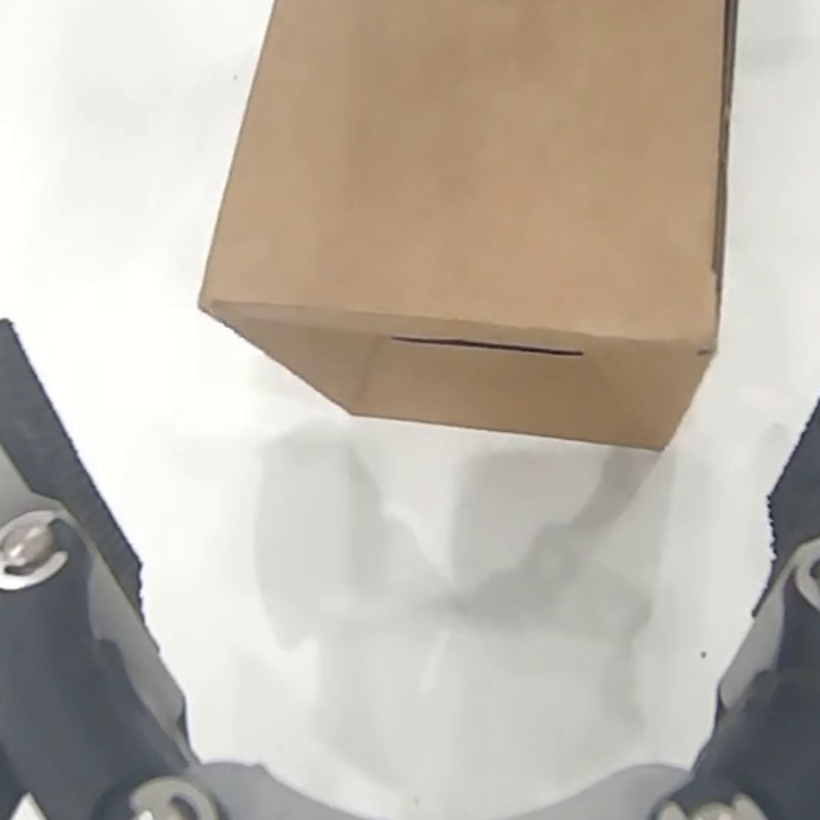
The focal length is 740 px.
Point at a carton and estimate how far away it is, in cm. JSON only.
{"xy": [474, 200], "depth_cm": 11.4}
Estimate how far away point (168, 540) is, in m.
0.189
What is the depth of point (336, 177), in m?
0.119
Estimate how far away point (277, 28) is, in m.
0.131
